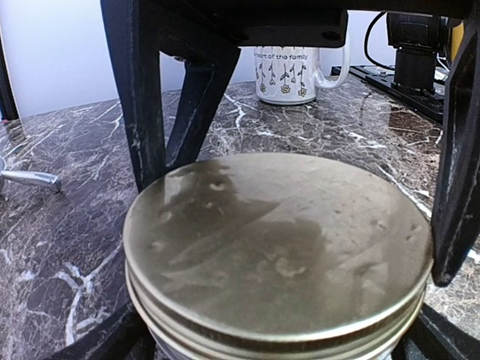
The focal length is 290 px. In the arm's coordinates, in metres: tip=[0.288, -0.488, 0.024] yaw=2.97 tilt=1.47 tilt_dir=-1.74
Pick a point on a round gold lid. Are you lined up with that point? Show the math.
Round gold lid: pixel (263, 246)
Going straight down, the gripper lands at: (272, 311)
Gap right in the image: about -0.002 m
Gap up in the image: about -0.008 m (measured parallel to the ground, though from here the point appears above the landing spot)
Image right, in the arm's axes = (cos(yaw), sin(yaw)) = (cos(2.97), sin(2.97)) = (-0.985, 0.171)
Image up, in the arm's axes = (-sin(yaw), cos(yaw)) = (-0.171, -0.985)
Move = gap right * image right + gap up * image up = -0.002 * (-0.985, 0.171) + (-0.008) * (-0.171, -0.985) = (0.003, 0.008) m
New position = tip + move = (0.288, -0.488) + (0.003, 0.008) = (0.291, -0.480) m
Length of the move = sqrt(0.003^2 + 0.008^2) = 0.009 m
Lined up (within 0.02 m)? 0.009 < 0.02, so yes
